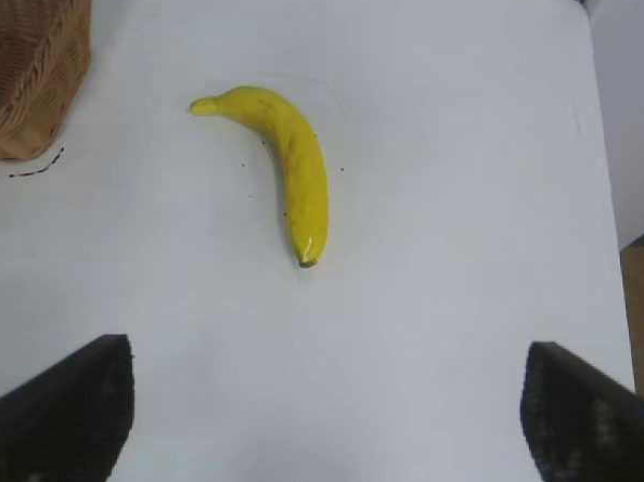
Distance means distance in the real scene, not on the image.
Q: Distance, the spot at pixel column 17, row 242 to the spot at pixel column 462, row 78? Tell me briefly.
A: roughly 415 millimetres
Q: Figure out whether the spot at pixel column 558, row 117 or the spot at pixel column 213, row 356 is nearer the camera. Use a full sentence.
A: The spot at pixel column 213, row 356 is nearer the lens.
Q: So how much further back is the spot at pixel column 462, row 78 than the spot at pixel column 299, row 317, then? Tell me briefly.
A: Around 101 millimetres deeper.
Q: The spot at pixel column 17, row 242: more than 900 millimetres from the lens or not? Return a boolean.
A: false
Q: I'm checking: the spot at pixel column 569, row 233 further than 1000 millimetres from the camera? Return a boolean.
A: false
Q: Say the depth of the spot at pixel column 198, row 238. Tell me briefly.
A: Somewhere near 453 millimetres.
